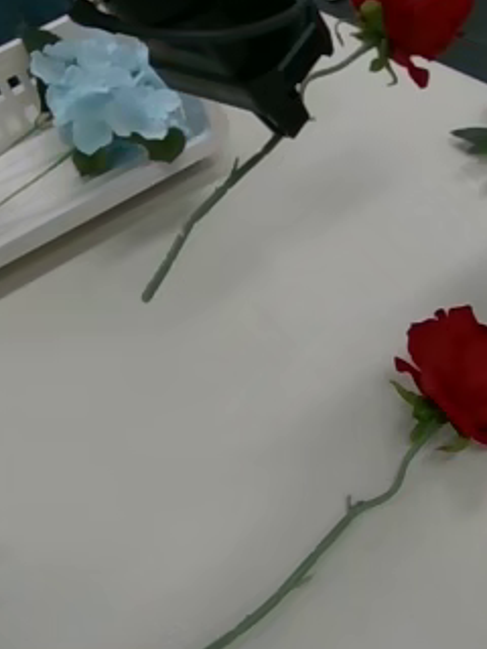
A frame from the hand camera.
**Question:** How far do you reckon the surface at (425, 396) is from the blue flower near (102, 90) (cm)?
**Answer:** 42

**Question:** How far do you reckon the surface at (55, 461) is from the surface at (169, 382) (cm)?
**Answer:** 10

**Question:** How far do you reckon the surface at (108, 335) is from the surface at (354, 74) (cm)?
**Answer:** 42

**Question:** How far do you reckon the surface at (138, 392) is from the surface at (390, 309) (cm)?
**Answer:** 21

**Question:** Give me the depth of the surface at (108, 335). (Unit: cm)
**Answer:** 69

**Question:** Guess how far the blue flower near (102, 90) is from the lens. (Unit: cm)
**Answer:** 73

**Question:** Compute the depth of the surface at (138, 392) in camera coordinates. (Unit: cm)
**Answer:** 63

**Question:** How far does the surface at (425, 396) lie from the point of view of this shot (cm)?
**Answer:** 52

